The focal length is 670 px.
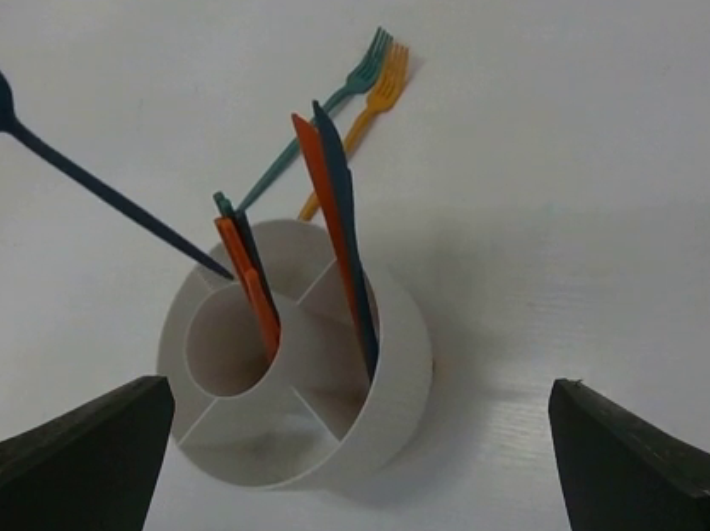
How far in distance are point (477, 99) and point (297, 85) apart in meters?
0.154

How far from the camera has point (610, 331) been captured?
365mm

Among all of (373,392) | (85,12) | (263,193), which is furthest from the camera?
(85,12)

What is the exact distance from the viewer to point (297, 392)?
13.38 inches

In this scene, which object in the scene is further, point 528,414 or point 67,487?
point 528,414

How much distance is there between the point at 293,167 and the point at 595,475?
16.76 inches

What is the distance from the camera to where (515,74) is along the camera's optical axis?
17.51 inches

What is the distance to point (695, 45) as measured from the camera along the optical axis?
0.392m

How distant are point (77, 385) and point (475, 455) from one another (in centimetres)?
34.7

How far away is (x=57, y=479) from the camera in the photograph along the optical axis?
0.341 ft

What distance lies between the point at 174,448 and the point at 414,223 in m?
0.239

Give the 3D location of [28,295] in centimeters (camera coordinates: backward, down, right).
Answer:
(-62.0, 2.8, -29.9)

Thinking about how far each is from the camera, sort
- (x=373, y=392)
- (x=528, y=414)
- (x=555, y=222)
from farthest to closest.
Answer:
(x=555, y=222)
(x=528, y=414)
(x=373, y=392)

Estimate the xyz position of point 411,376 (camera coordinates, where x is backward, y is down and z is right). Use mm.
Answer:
(-356, 60, 30)

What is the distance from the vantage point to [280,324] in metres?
0.326

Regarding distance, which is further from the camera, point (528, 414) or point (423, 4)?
point (423, 4)

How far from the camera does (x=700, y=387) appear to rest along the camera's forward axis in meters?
0.334

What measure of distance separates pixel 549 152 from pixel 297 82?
21.7 centimetres

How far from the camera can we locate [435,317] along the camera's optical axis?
16.49 inches

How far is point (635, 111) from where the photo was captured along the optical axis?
15.62 inches

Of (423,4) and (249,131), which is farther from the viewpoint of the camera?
(249,131)

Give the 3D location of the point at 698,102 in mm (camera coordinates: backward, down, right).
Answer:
(-380, -93, 198)

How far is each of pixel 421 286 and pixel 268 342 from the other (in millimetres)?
137
